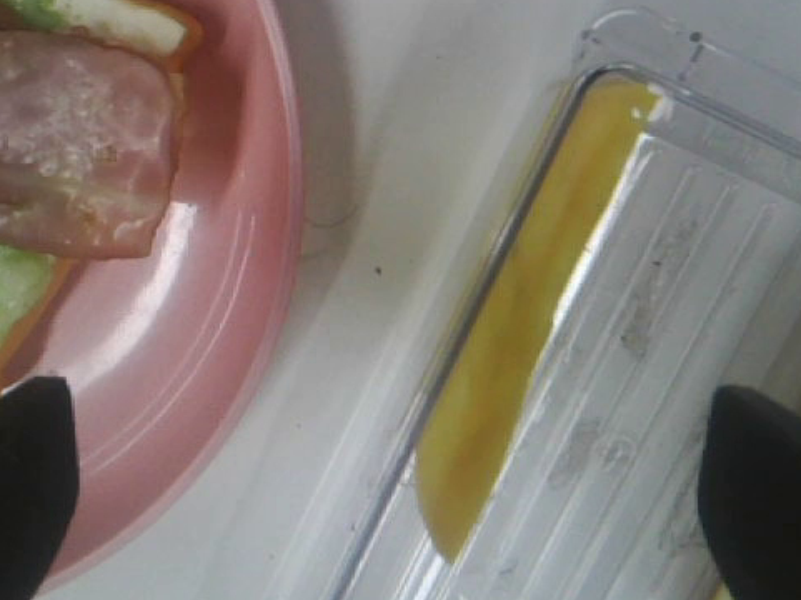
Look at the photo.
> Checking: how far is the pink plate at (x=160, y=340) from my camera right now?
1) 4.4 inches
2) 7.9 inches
2
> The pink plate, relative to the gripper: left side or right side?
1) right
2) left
2
